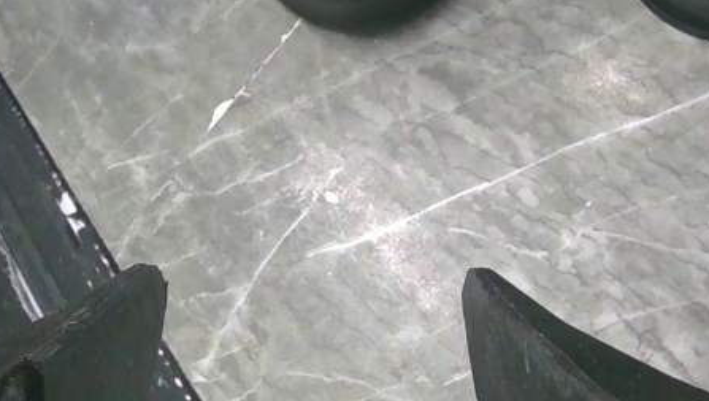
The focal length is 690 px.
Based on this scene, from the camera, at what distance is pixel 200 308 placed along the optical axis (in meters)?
0.383

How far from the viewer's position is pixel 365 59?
0.349 meters

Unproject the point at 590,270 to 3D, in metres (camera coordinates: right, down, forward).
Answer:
(0.100, 0.029, 0.294)

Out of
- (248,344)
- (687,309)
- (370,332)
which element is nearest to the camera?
(687,309)

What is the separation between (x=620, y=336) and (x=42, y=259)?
35.0 centimetres

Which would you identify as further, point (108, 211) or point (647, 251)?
point (108, 211)

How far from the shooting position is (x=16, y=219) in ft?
1.492

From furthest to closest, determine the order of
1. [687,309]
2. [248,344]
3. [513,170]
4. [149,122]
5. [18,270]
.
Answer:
[18,270], [149,122], [248,344], [513,170], [687,309]

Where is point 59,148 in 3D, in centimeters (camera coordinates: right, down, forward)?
(-19.4, -3.4, 44.5)

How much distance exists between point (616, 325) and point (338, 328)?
130mm

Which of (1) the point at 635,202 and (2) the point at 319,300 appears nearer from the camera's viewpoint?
(1) the point at 635,202

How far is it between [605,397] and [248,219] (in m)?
0.308

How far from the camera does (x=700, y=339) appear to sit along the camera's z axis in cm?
27.4

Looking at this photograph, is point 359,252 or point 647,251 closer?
point 647,251

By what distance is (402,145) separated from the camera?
1.104ft

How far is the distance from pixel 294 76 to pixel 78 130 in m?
0.164

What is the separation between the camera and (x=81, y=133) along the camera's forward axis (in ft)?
1.434

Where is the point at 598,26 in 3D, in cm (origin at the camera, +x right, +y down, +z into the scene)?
(10.6, -7.6, 30.0)

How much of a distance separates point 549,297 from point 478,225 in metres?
0.044

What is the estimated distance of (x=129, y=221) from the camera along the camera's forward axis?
41.2 centimetres

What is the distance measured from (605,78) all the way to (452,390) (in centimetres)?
15.4

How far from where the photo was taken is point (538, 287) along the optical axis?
0.303 m

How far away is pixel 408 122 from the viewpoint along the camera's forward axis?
0.336 metres
